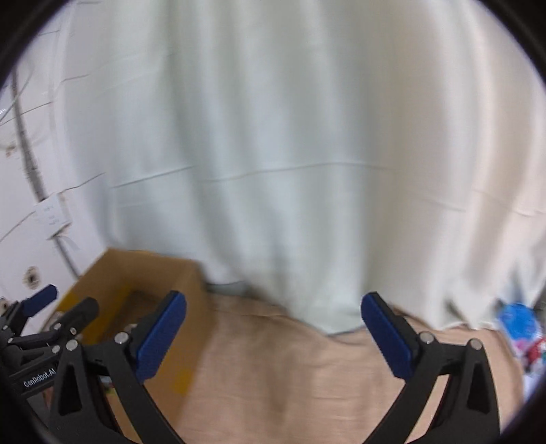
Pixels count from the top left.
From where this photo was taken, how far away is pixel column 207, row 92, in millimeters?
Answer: 171 millimeters
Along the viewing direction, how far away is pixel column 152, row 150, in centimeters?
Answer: 22.3 centimeters
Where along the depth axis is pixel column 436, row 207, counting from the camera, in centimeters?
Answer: 17.4 centimeters
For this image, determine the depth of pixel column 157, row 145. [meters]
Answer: 0.221 meters
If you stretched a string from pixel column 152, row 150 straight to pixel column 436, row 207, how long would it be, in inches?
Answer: 13.6 inches
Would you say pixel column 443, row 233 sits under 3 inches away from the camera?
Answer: no
